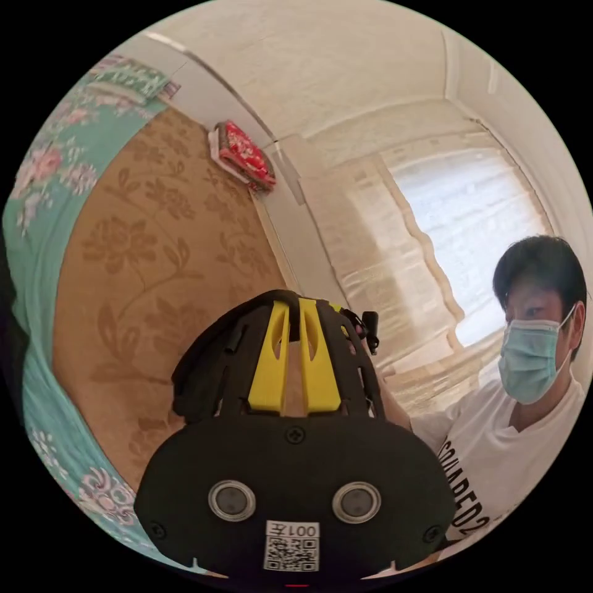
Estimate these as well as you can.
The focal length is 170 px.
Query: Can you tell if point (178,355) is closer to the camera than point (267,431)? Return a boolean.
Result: false
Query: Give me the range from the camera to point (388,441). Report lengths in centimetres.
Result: 4.3
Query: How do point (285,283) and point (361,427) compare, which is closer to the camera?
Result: point (361,427)
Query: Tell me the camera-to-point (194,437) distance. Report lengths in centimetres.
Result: 4.2
